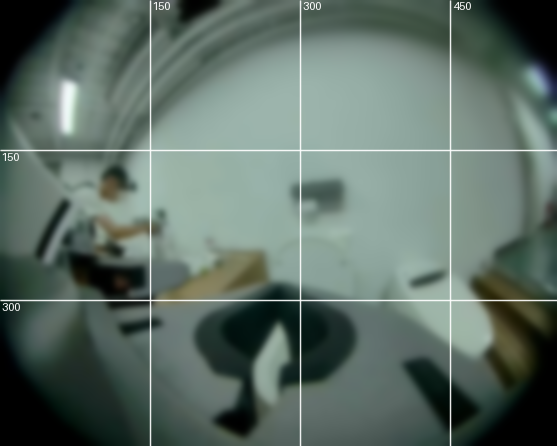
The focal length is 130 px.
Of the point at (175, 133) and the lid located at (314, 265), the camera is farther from the point at (175, 133).
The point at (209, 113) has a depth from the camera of 886 mm.
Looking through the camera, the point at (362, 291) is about 753 mm away.
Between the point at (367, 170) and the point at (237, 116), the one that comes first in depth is the point at (367, 170).
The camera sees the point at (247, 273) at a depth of 702 mm.
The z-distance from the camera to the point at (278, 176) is 803 mm.
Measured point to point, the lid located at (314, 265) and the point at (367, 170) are 601 mm apart.
